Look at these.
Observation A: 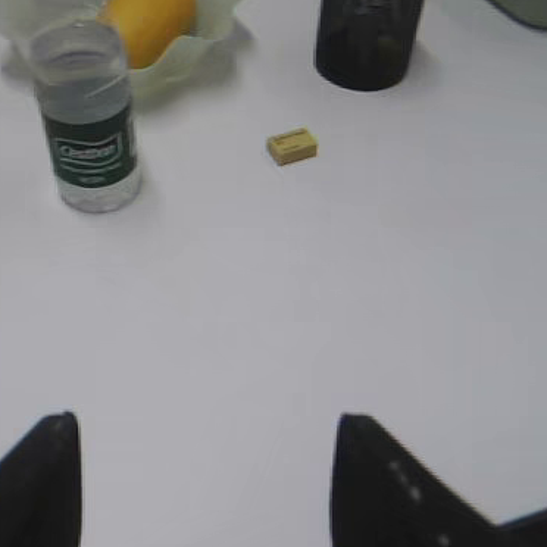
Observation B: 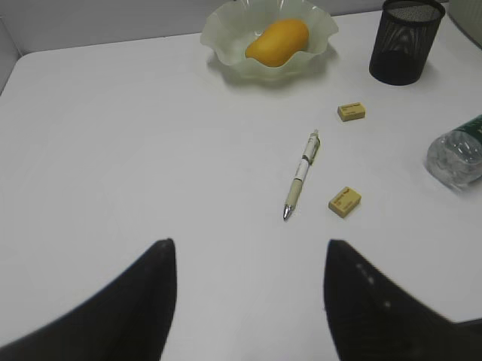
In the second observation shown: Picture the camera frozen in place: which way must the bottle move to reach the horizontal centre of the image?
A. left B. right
A. left

